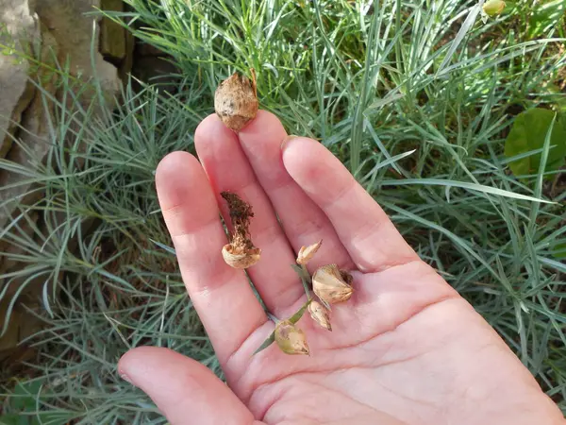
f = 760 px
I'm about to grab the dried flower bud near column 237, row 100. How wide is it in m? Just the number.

0.017

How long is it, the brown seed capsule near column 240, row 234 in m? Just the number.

0.028

